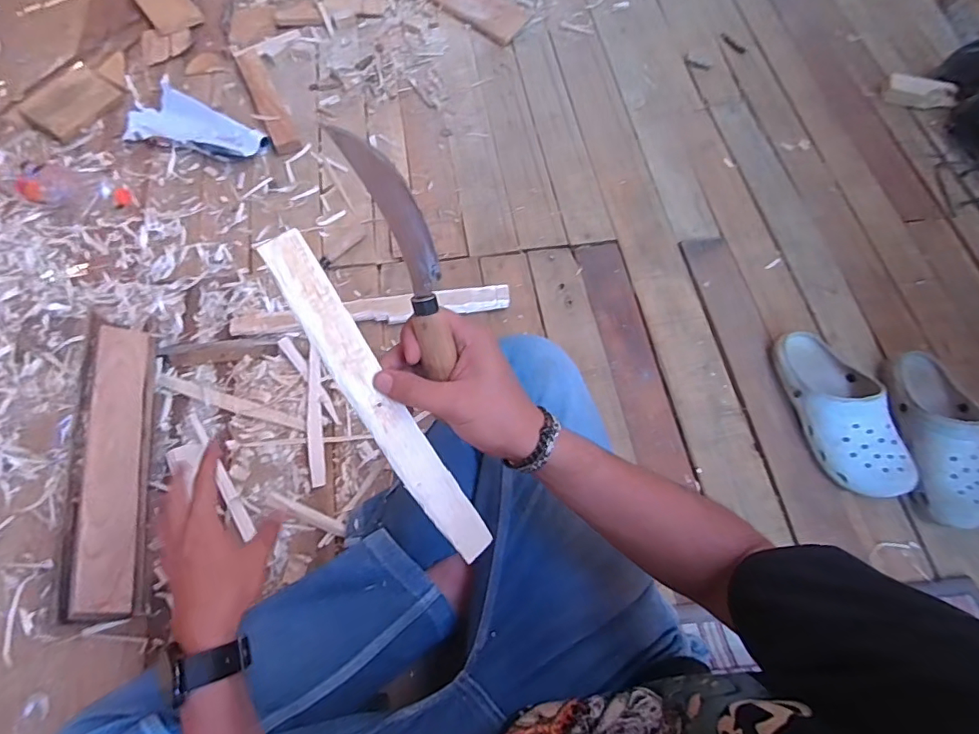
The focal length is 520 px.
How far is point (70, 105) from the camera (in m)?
0.97
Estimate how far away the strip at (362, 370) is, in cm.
35.3
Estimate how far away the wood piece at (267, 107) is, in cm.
102.4
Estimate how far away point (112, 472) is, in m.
0.68
